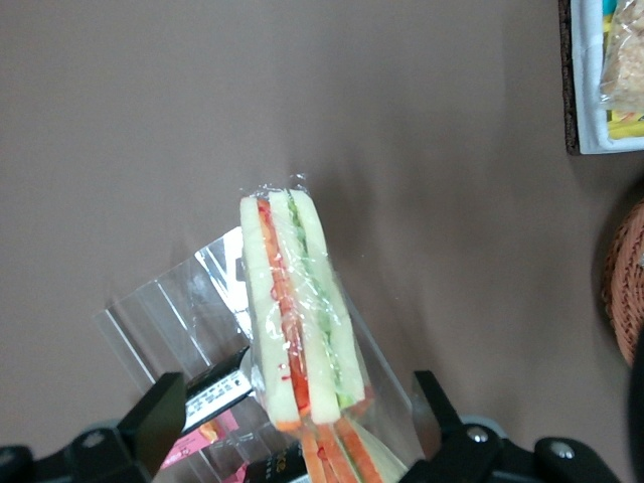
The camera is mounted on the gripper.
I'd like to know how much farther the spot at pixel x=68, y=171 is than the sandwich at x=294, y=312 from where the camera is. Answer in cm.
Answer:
20.8
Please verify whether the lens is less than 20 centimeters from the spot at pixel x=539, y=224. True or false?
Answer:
False
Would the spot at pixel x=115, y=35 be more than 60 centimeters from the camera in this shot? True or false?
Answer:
False
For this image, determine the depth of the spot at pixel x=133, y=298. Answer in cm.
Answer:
42.3
